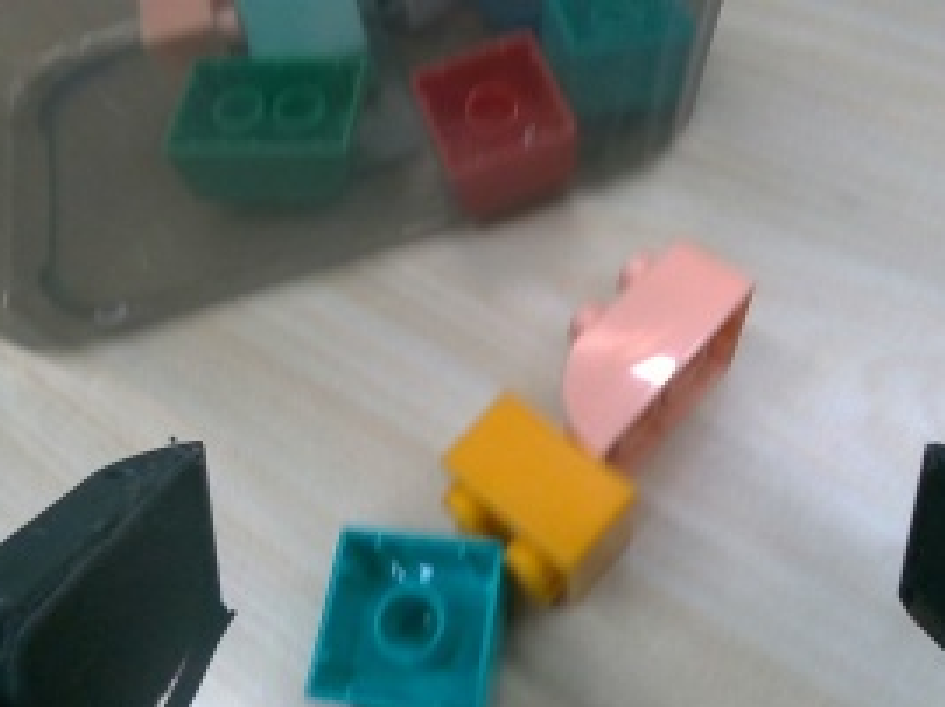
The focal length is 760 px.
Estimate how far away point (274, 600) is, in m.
0.166
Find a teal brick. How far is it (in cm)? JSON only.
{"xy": [411, 624], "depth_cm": 14.3}
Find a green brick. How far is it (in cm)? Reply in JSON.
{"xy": [267, 110], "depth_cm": 14.7}
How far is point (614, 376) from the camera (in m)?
0.143
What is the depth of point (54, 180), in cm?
14.6
